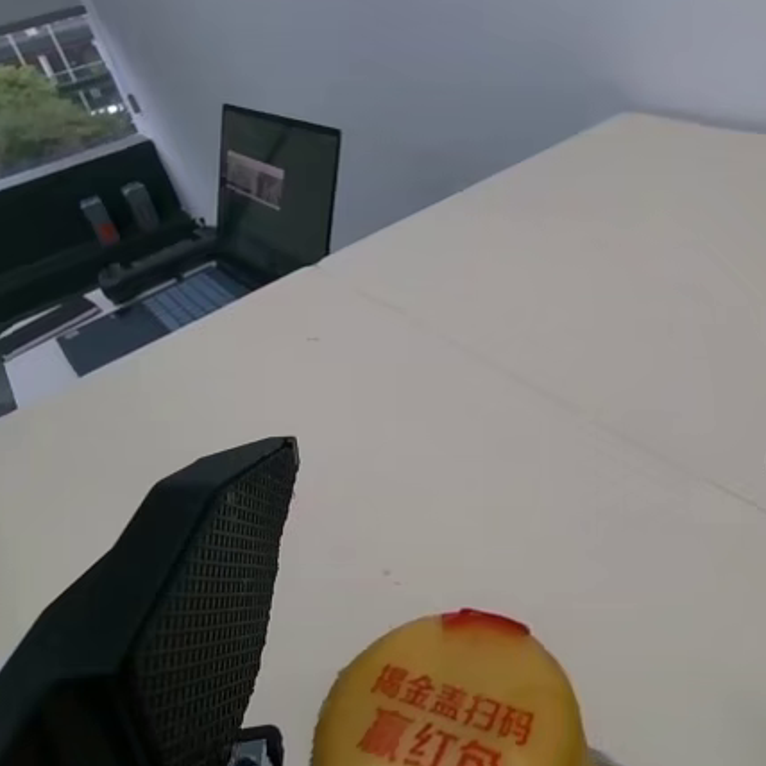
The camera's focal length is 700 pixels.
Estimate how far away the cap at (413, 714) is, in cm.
9.1
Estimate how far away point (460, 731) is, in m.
0.084
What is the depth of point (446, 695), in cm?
8.8
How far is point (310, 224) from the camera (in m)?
0.876
